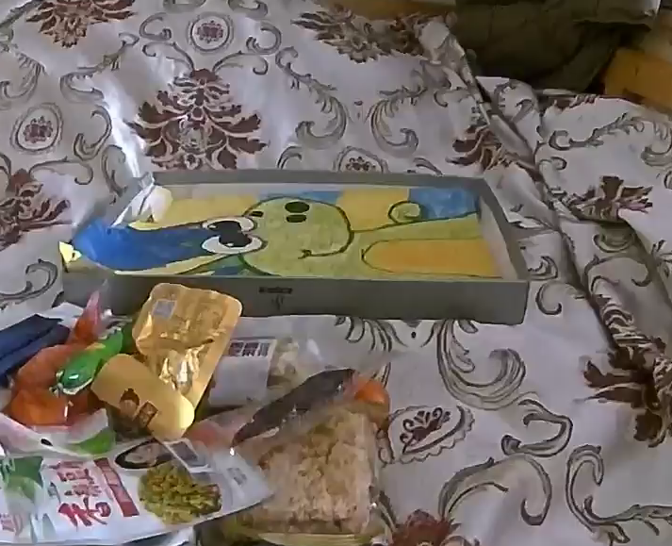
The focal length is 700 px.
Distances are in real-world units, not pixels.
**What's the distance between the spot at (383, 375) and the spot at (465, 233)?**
25.6 cm

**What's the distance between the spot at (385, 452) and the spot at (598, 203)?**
41.1 cm

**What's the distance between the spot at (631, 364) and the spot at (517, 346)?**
8.9 cm

